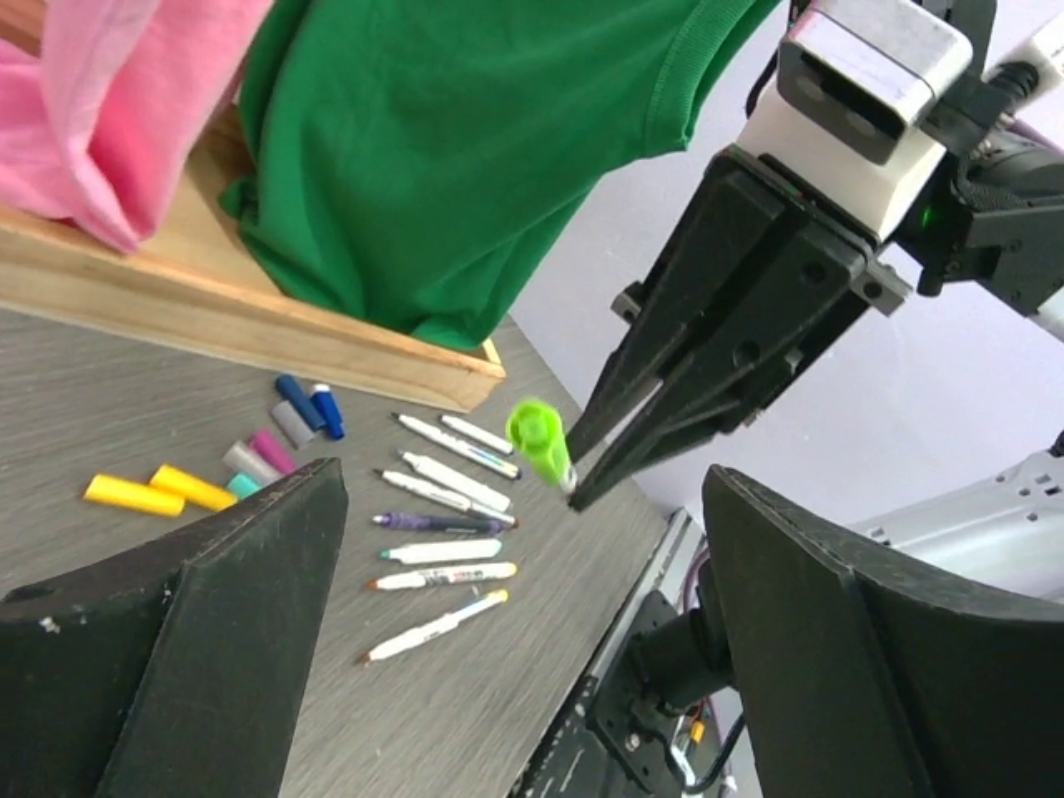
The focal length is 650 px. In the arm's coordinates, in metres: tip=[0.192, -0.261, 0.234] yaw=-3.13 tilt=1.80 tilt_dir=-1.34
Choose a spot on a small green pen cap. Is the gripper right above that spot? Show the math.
Small green pen cap: pixel (534, 428)
Going straight down, the gripper lands at: (522, 475)
Error right in the picture ≈ -0.007 m
Error up in the picture ≈ -0.001 m
Picture right, in the arm's axes = (cos(yaw), sin(yaw)) = (cos(-3.13), sin(-3.13)) = (-1.000, -0.012)
Picture up, in the arm's axes = (-sin(yaw), cos(yaw)) = (0.012, -1.000)
Move = error right * picture right + error up * picture up = -0.007 * (-1.000, -0.012) + (-0.001) * (0.012, -1.000) = (0.007, 0.001) m
Target = tip + move = (0.192, -0.261) + (0.007, 0.001) = (0.199, -0.260) m
Distance to move = sqrt(0.007^2 + 0.001^2) = 0.007 m
Lined up (within 0.02 m)? 0.007 < 0.02, so yes
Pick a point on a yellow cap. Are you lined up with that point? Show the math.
Yellow cap: pixel (112, 491)
Going straight down, the gripper lands at: (522, 475)
Error right in the picture ≈ -0.070 m
Error up in the picture ≈ 0.111 m (measured in the arm's xy plane; from this camera angle, the point appears below the landing spot)
Picture right, in the arm's axes = (cos(yaw), sin(yaw)) = (cos(-3.13), sin(-3.13)) = (-1.000, -0.012)
Picture up, in the arm's axes = (-sin(yaw), cos(yaw)) = (0.012, -1.000)
Move = error right * picture right + error up * picture up = -0.070 * (-1.000, -0.012) + 0.111 * (0.012, -1.000) = (0.071, -0.110) m
Target = tip + move = (0.192, -0.261) + (0.071, -0.110) = (0.263, -0.371) m
Distance to move = sqrt(0.071^2 + (-0.110)^2) = 0.131 m
Lined up (within 0.02 m)? 0.131 >= 0.02, so no
